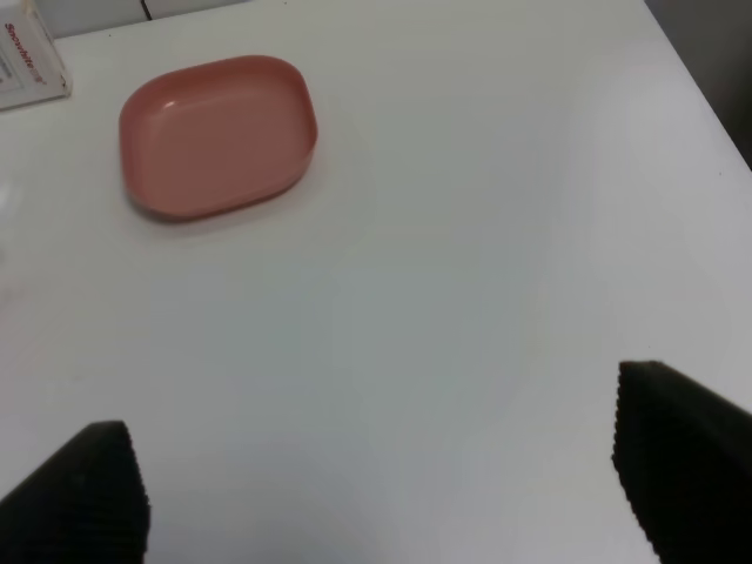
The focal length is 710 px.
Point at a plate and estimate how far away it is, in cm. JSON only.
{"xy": [217, 134], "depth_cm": 47.5}
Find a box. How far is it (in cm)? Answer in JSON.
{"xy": [28, 54], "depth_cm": 47.8}
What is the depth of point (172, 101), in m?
0.49
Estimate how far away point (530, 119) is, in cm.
45.6
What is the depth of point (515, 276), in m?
0.38
